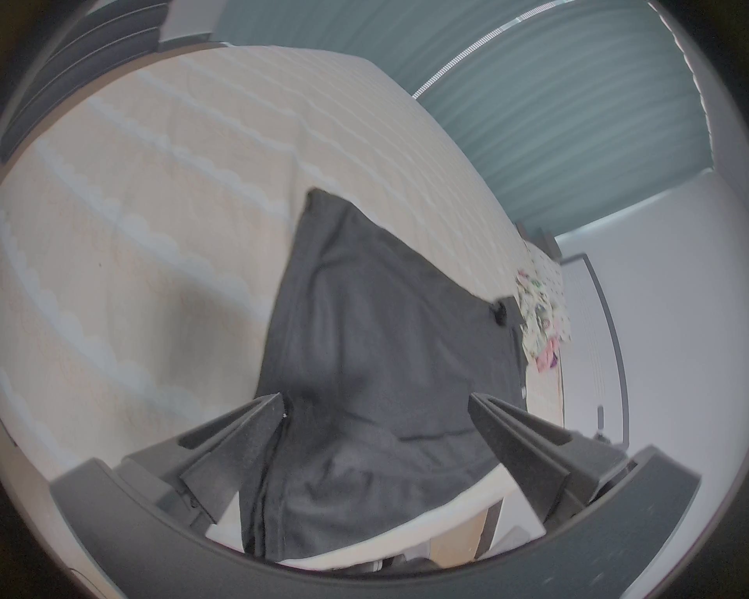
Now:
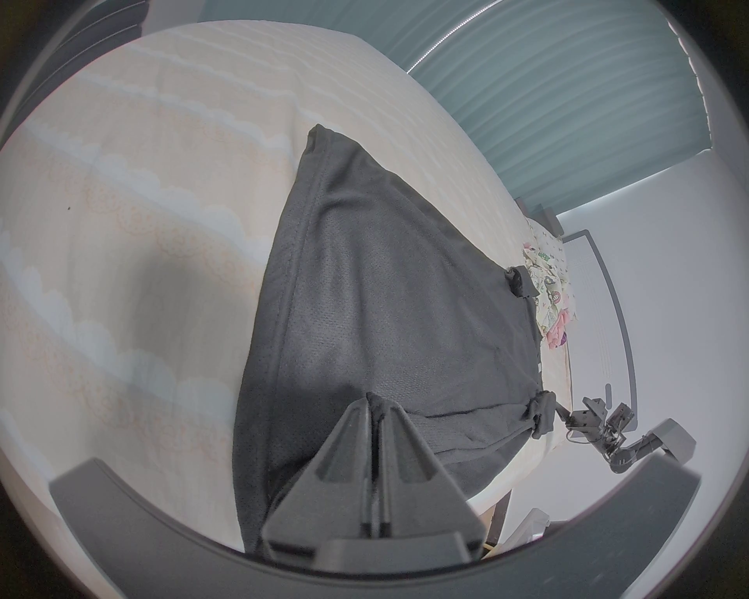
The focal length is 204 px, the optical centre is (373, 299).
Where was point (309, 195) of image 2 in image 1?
[304, 257]
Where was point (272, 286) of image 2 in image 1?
[273, 339]
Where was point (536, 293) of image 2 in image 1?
[522, 321]
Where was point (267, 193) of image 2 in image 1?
[269, 258]
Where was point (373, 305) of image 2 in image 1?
[353, 351]
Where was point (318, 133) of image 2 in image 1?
[314, 195]
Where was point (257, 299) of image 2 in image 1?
[262, 349]
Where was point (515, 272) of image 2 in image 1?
[500, 304]
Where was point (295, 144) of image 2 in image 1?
[293, 206]
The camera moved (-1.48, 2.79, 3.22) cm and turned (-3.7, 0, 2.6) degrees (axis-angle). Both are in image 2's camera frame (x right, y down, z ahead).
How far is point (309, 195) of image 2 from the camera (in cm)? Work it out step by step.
Same point in image 1: (304, 257)
Lens distortion: too large to triangulate
Depth by eye ≈ 12.3 cm
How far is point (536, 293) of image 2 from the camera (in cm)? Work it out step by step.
Same point in image 1: (522, 321)
Lens distortion: too large to triangulate
Depth by eye ≈ 41.7 cm
